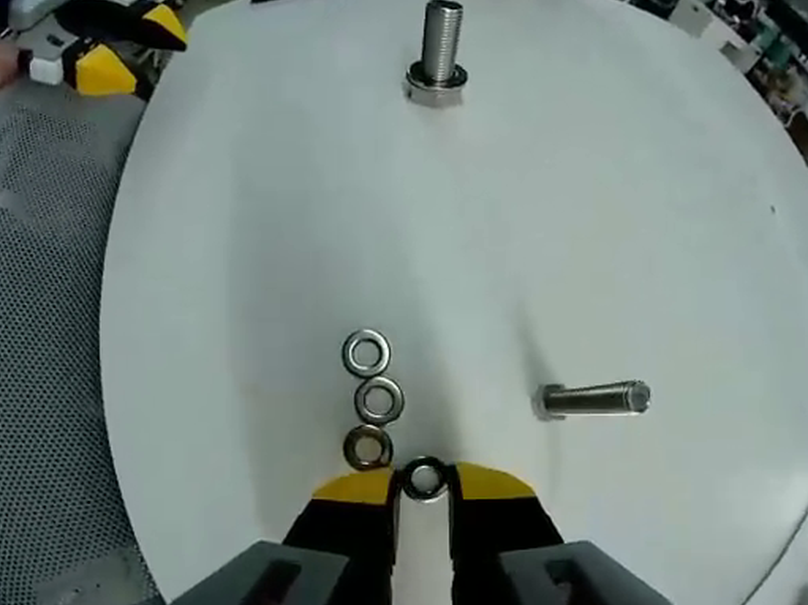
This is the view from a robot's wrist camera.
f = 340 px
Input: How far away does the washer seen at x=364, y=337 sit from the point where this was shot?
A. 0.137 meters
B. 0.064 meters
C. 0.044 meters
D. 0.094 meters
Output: A.
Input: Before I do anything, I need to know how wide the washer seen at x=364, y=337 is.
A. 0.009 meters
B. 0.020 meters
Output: B.
